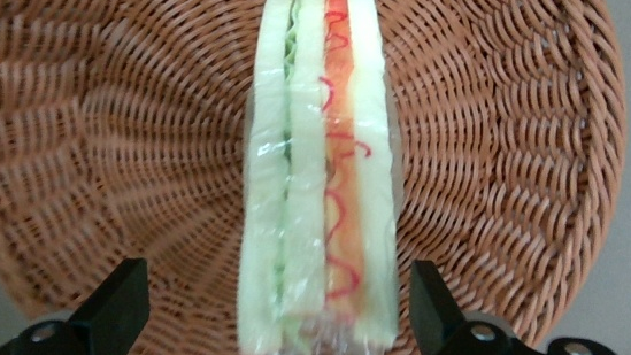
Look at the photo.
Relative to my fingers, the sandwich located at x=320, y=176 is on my right.
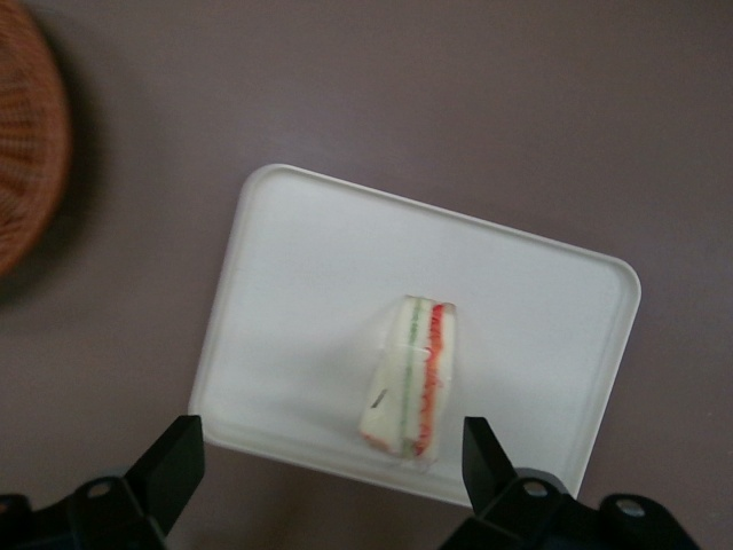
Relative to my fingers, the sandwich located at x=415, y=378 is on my right.
